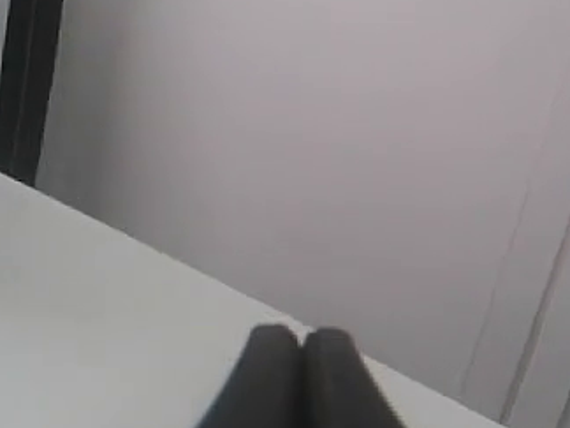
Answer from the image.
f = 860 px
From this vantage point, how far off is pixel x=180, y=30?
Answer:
1.250 m
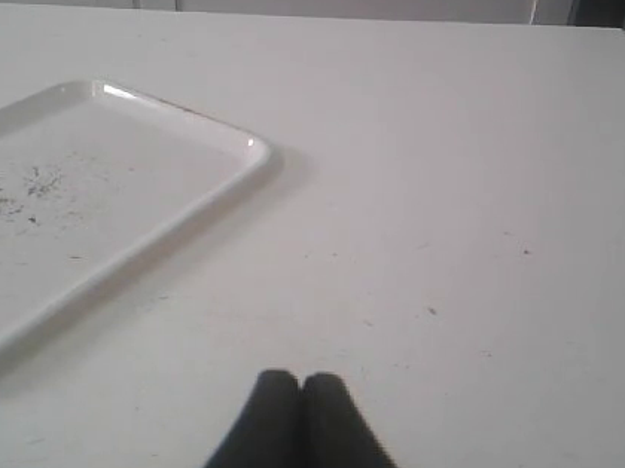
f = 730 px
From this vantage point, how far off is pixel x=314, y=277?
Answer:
0.388 m
